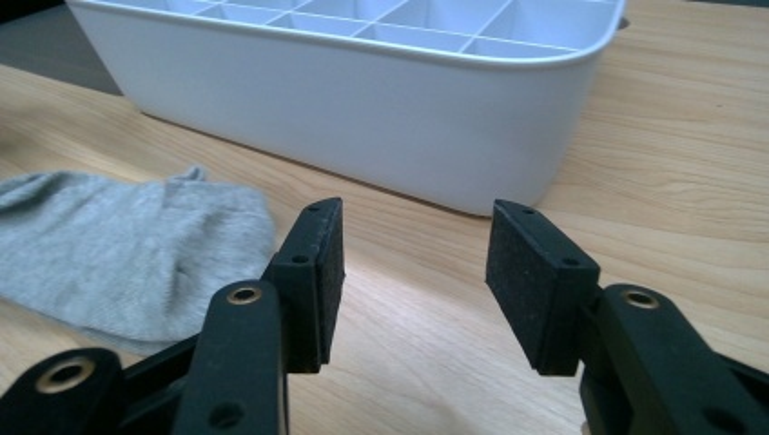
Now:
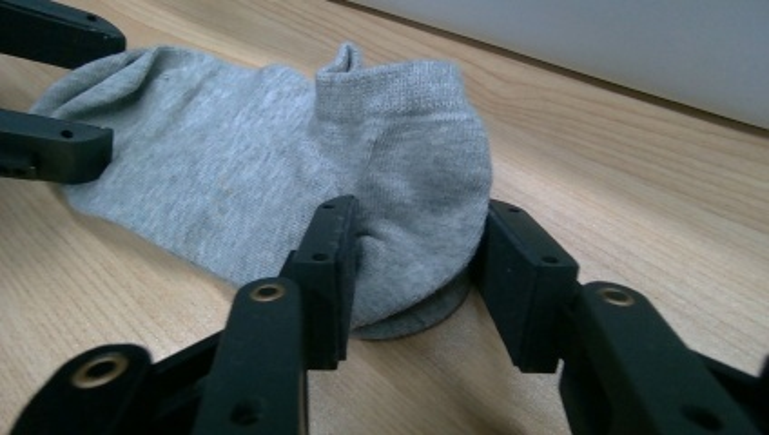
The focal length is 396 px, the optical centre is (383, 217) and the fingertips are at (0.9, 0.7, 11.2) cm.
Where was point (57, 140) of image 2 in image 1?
out of view
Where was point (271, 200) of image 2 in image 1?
[123, 267]
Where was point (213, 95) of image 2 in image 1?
[100, 203]
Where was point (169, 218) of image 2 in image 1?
[44, 288]
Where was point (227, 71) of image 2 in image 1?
[114, 187]
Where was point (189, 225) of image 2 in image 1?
[60, 292]
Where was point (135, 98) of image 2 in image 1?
[33, 206]
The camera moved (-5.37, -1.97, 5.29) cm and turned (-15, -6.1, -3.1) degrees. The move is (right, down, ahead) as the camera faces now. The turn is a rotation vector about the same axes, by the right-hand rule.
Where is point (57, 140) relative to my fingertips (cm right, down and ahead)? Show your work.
Match in image 1: out of view, so can't triangulate
Depth by eye ≈ 11.6 cm
Right of the camera ≈ -9.7 cm
Down from the camera ≈ -2.3 cm
Offset = (right, down, depth) − fingertips = (-9.7, -2.3, 11.6) − (0.9, 0.7, 11.2) = (-10.6, -3.0, 0.4) cm
Between the fingers? no
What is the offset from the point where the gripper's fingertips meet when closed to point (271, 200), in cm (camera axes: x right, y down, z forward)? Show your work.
Match in image 1: (123, 267)
Lens distortion: small
Without the rotation = (123, 267) rotated by (15, 6.1, 3.1) degrees = (179, 150)
Disparity in x = 179 − 271 = -92 px
Pixels from centre = 179 − 383 = -204 px
Depth = (focal length × move right − pixels from centre × move ahead) / disparity = (396 × (-5.37) − (-204) × 5.29) / (-92) = (-2126.52 − (-1079.16)) / (-92) = -1047.36 / (-92) = 11.4 cm
Right of the camera = (x − centre x) × depth / focal length = (271 − 383) × 11.4 / 396 = -3.2 cm
Down from the camera = (y − centre y) × depth / focal length = (200 − 217) × 11.4 / 396 = -0.5 cm
Offset = (right, down, depth) − fingertips = (-3.2, -0.5, 11.4) − (0.9, 0.7, 11.2) = (-4.1, -1.2, 0.2) cm
Between the fingers? maybe
